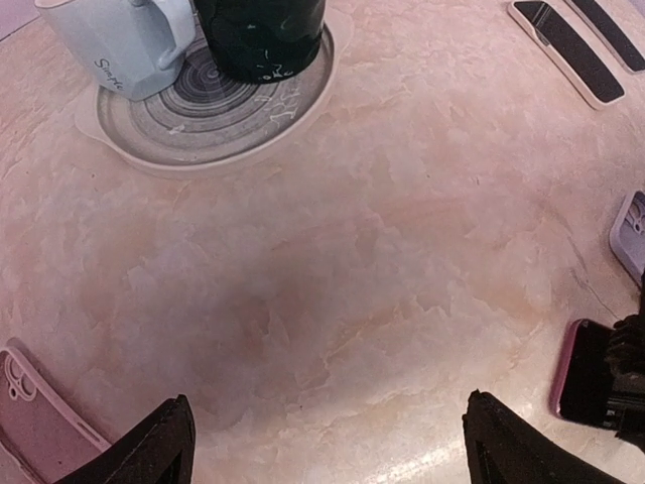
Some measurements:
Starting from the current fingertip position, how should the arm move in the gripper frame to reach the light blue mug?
Left: 11.6 cm, up: 12.1 cm and forward: 14.4 cm
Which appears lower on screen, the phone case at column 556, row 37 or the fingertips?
The fingertips
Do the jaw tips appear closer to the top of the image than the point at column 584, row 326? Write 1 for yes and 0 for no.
0
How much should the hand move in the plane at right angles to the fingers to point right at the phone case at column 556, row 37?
Right: 24.3 cm and up: 15.9 cm
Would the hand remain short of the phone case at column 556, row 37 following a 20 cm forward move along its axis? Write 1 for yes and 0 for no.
1
